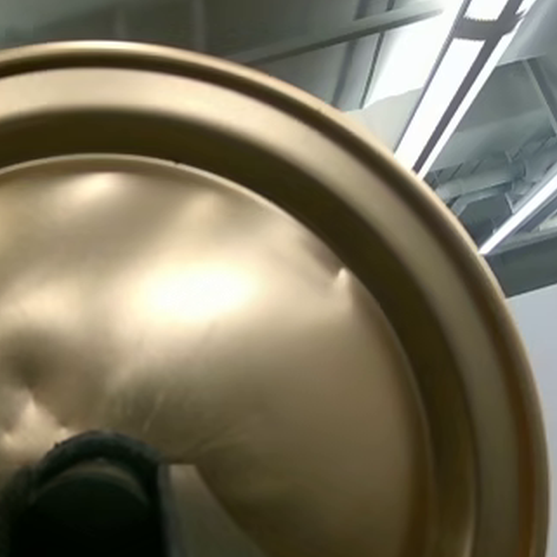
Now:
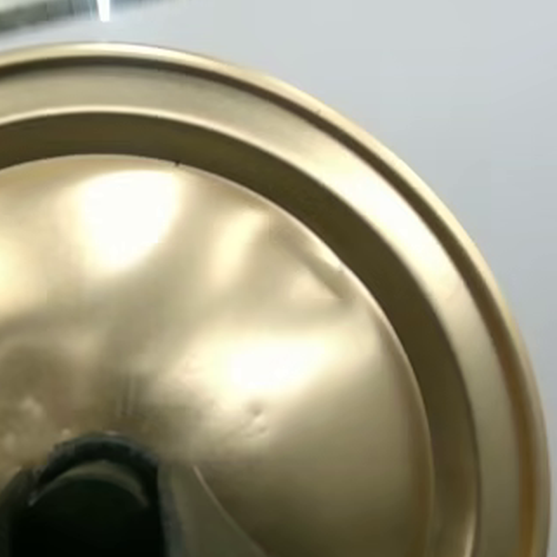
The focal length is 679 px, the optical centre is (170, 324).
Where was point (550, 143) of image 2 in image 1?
out of view
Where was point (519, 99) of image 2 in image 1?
out of view
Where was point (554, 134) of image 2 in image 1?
out of view
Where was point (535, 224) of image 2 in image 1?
out of view
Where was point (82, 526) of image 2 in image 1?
moved
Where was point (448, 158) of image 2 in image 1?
out of view
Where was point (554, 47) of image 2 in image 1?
out of view
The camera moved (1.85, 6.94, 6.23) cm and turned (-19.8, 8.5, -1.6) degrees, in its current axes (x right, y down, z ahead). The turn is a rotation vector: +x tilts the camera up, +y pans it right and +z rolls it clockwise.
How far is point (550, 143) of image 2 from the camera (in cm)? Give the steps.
Match in image 1: out of view, so can't triangulate
Depth ≈ 37.6 cm
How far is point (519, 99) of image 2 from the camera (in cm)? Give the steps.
Match in image 1: out of view, so can't triangulate
Depth ≈ 37.0 cm
